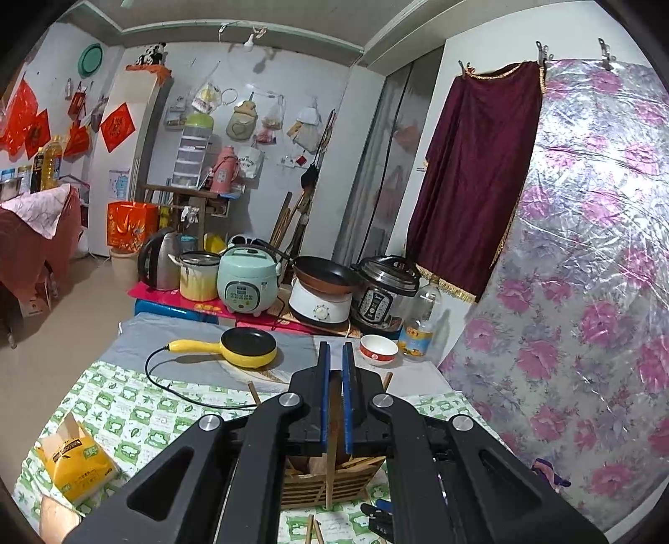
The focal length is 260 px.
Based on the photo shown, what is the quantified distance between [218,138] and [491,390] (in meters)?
2.48

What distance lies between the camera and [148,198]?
1659mm

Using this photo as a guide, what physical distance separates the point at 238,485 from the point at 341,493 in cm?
34.6

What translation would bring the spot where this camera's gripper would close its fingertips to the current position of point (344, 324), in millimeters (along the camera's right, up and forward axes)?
(31, -106, 788)

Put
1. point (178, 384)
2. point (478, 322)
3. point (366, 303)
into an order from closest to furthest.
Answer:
point (178, 384) < point (478, 322) < point (366, 303)

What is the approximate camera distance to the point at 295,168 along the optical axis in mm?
2117

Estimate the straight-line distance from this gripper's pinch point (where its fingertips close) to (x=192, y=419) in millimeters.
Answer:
414

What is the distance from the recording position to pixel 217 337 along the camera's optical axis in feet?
2.25

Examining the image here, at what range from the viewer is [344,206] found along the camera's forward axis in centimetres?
219.1

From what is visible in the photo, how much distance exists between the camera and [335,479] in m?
0.26

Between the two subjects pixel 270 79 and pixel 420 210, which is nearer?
pixel 420 210

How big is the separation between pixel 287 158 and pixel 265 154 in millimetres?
203

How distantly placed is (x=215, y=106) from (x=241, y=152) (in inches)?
21.55

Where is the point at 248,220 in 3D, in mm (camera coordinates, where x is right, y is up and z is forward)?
(-796, 593, 2208)

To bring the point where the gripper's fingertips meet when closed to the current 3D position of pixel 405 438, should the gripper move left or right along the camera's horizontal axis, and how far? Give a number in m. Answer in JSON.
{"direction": "right", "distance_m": 0.020}

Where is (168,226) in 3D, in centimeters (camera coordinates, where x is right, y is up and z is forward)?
(-129.6, 45.7, 165.1)

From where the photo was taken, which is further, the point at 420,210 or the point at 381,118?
the point at 381,118

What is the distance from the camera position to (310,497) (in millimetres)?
262

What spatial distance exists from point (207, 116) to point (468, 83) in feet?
5.84

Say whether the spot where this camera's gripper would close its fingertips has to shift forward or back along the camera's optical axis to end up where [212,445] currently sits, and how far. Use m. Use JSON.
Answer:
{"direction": "back", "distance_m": 0.074}

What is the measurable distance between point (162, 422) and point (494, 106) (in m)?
1.31

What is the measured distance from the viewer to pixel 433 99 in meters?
1.06

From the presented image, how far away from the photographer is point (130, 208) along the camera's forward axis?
4.256ft

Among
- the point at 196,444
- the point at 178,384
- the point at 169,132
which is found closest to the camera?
the point at 196,444

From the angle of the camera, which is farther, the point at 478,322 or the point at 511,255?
the point at 478,322

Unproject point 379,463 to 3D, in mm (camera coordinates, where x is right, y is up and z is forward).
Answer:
(56, -230, 271)

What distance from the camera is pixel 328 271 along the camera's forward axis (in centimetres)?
96.6
